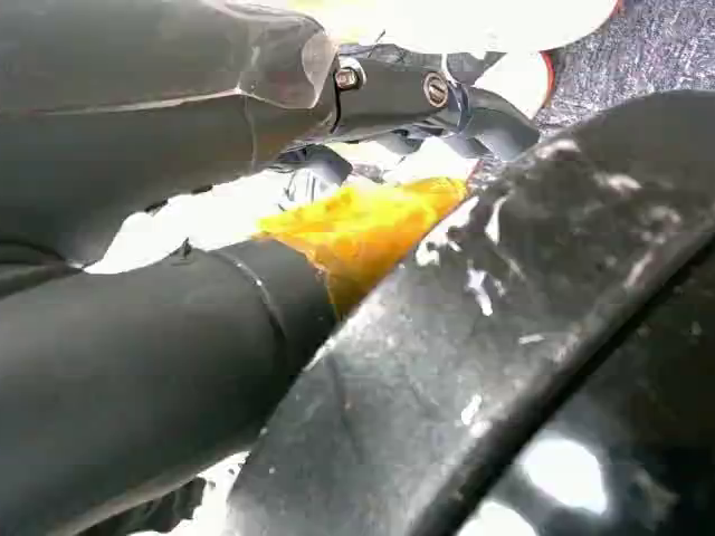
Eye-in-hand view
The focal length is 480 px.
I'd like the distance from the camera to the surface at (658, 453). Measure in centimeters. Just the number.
3
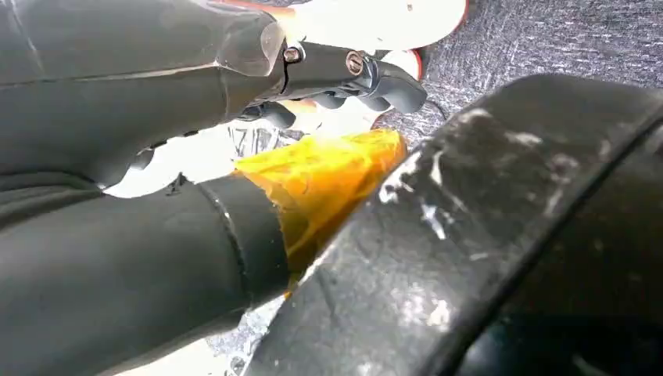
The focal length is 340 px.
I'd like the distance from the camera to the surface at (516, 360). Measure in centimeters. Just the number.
3
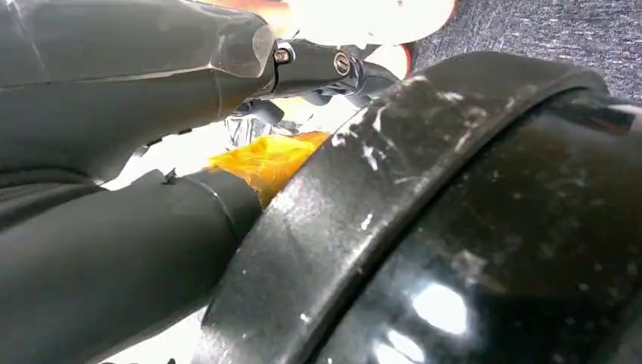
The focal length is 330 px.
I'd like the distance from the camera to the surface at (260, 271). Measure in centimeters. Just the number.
5
